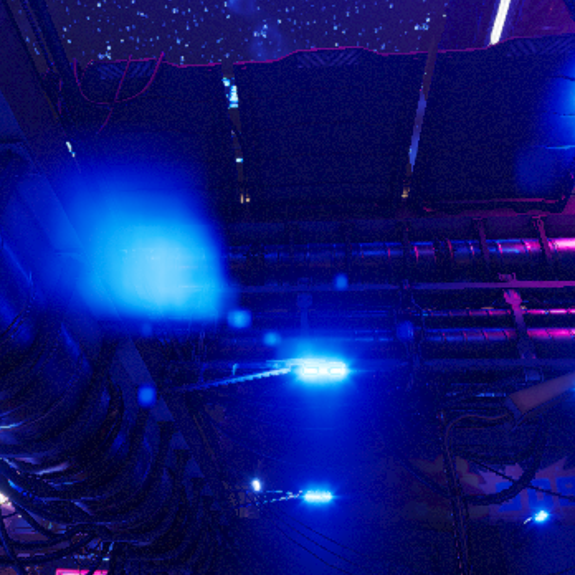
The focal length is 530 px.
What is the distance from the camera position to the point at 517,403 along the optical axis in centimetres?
470

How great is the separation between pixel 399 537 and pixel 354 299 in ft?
41.0

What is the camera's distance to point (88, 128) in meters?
7.06

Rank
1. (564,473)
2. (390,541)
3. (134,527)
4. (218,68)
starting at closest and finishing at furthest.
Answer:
(134,527) → (218,68) → (390,541) → (564,473)

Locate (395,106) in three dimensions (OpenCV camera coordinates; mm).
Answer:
(2442, -4100, 12683)

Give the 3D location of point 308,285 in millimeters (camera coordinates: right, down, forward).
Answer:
(522, -29, 14318)

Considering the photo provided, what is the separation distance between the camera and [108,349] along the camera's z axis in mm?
7197

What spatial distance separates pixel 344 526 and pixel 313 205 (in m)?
15.2

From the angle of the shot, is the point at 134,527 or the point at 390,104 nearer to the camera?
the point at 134,527

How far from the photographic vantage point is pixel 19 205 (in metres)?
5.72

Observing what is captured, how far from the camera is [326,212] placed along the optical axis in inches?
585

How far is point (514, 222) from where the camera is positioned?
1475cm

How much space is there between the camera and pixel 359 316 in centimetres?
1412

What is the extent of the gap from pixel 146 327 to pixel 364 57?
747 cm

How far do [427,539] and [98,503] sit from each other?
1703 centimetres

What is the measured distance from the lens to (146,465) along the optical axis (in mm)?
9177

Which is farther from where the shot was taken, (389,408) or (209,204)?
(209,204)

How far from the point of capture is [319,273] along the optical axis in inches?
561

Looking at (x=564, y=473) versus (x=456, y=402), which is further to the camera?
(x=564, y=473)

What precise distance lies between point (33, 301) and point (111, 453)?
3.32 m

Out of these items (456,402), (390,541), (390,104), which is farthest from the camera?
(390,541)

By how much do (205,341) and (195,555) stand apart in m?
5.70

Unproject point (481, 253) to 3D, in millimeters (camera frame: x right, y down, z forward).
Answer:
(4998, -829, 14160)
